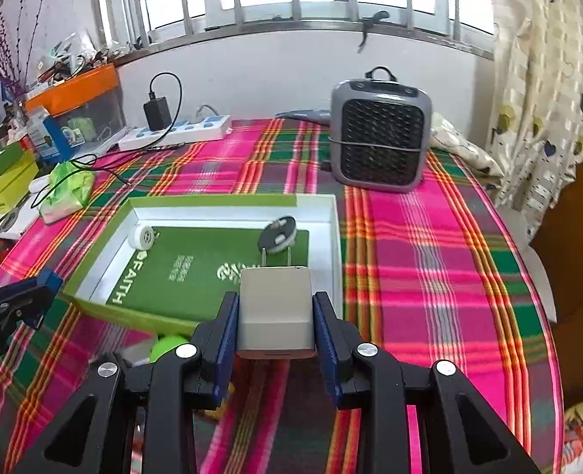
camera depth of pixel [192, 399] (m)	0.064
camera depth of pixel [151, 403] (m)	0.052
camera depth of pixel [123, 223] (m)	0.265
